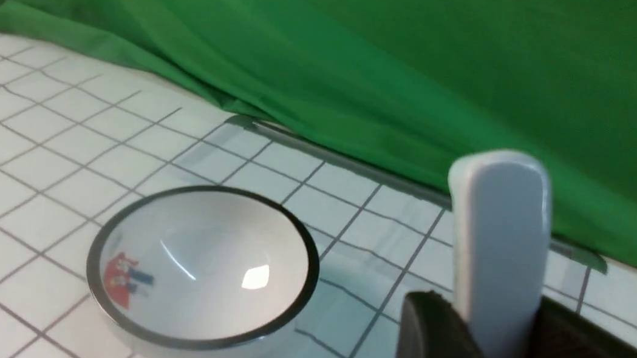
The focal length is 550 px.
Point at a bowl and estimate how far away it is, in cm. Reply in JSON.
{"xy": [203, 256], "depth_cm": 31.2}
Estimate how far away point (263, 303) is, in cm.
27.3
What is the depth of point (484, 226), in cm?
9.7
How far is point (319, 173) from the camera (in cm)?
41.6
